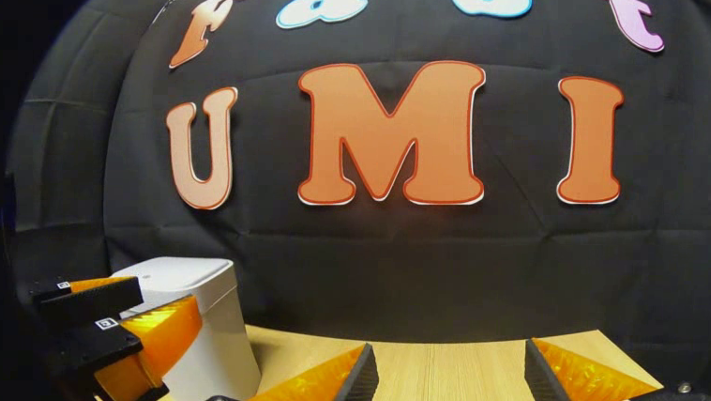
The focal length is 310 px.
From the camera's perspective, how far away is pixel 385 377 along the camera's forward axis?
0.59m

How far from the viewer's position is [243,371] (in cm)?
53.0

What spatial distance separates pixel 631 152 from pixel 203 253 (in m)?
1.30

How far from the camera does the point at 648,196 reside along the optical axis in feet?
1.85

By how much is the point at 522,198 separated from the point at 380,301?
474mm

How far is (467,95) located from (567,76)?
30.7cm

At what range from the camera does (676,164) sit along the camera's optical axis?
0.53 metres

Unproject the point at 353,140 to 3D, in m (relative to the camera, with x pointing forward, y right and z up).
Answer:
(0.700, -0.010, 0.160)

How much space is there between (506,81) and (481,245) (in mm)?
484

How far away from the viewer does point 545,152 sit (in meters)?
0.63

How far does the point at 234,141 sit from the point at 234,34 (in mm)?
400

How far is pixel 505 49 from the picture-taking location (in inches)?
24.76

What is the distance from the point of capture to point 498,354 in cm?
62.3

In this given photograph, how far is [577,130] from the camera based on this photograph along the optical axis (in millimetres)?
604

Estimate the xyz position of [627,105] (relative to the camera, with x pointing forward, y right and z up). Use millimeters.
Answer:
(561, 757, 343)

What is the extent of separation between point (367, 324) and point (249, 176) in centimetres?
54.5

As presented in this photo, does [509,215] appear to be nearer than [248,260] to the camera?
Yes

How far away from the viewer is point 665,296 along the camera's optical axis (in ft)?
1.78

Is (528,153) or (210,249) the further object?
(210,249)

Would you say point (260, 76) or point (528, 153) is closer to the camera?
point (528, 153)

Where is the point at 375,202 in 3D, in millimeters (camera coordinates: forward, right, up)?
(712, 48, -5)
